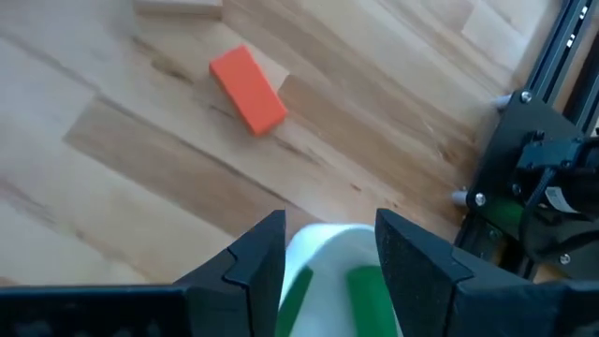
[INFO] sensor-to-white tub at [327, 271] distance: 9.5 in.
[INFO] sensor-to-spot at [543, 209] distance: 10.0 in.
[INFO] sensor-to-spot at [533, 242] distance: 10.4 in.
[INFO] sensor-to-spot at [504, 85] distance: 12.0 in.
[INFO] sensor-to-spot at [433, 93] distance: 11.1 in.
[INFO] sensor-to-spot at [473, 222] distance: 10.5 in.
[INFO] depth order the spot at [147, 223] vs the spot at [274, 274] - farther: The spot at [147, 223].
[INFO] distance from the spot at [504, 85] to the white tub at [327, 271]: 10.1 in.
